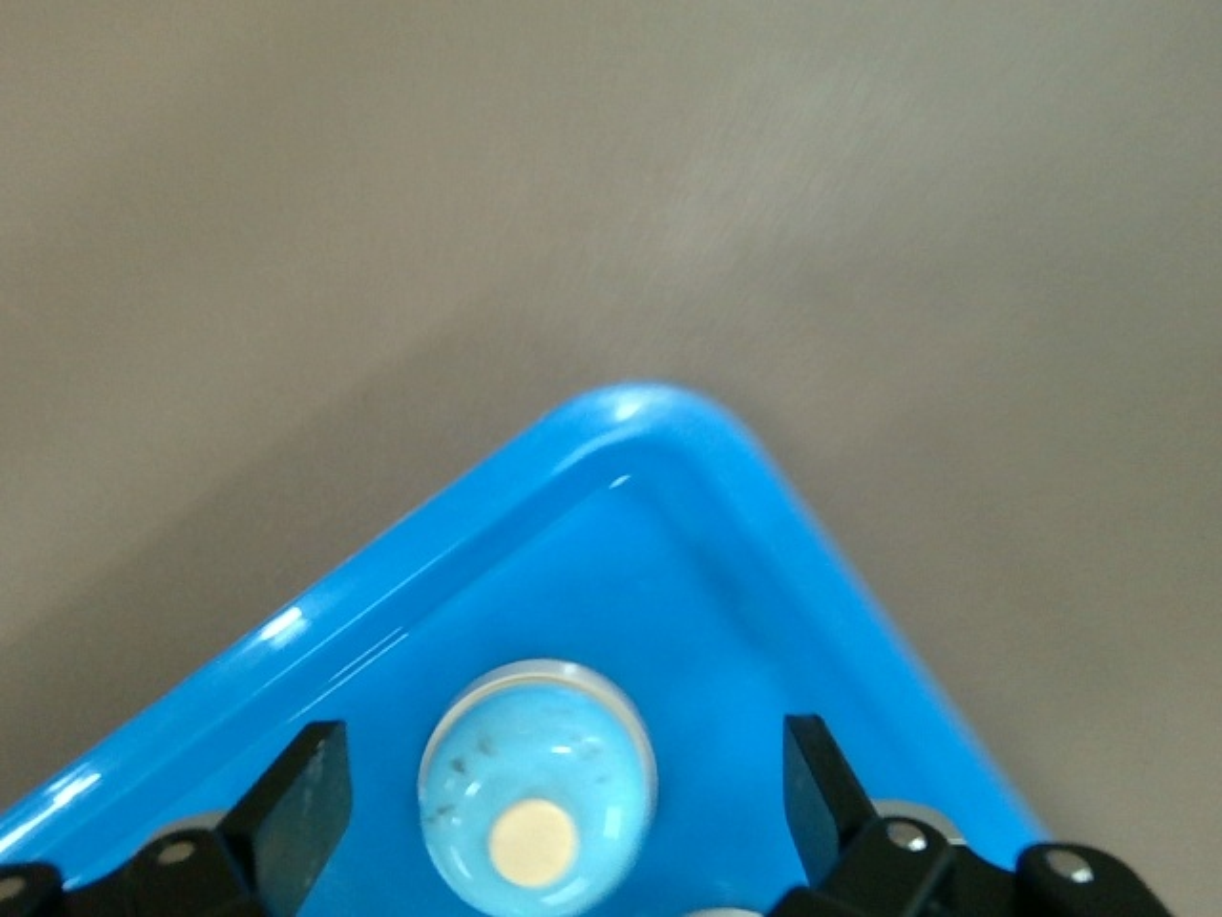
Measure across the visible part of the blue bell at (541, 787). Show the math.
Actual size ≈ 6.4 cm
Edge pixels: (417, 787), (657, 787)
Size in the image = 657 − 417 = 240 px
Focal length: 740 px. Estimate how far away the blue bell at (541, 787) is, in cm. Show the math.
Distance from the camera = focal length × actual size / size in the image = 740 × 6.4 / 240 = 19.7 cm
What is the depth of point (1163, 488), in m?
0.229
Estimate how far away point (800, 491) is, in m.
0.224
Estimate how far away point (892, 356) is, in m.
0.226
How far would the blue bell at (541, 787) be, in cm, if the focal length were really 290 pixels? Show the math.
Distance from the camera = focal length × actual size / size in the image = 290 × 6.4 / 240 = 7.7 cm
